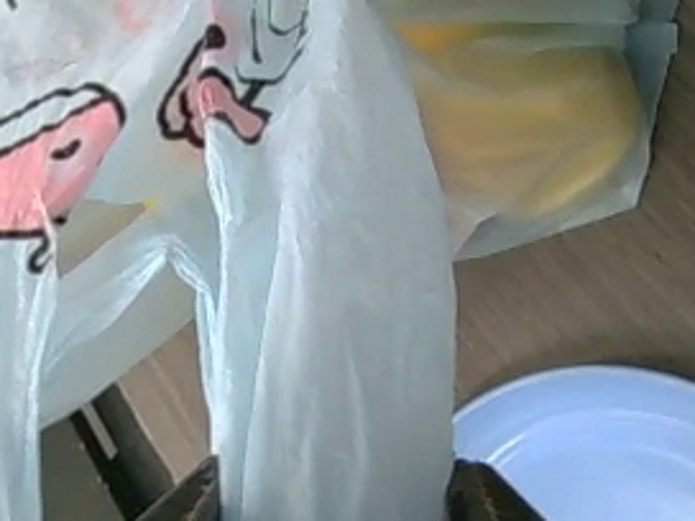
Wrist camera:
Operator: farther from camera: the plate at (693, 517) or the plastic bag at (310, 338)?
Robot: the plate
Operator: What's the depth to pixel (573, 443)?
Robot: approximately 37.8 cm
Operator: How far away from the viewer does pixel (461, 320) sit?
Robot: approximately 42.7 cm
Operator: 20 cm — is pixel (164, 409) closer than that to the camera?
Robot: no
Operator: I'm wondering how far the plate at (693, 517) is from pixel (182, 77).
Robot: approximately 24.1 cm
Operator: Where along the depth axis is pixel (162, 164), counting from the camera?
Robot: approximately 24.5 cm
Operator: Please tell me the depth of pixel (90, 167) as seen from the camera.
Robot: approximately 23.6 cm
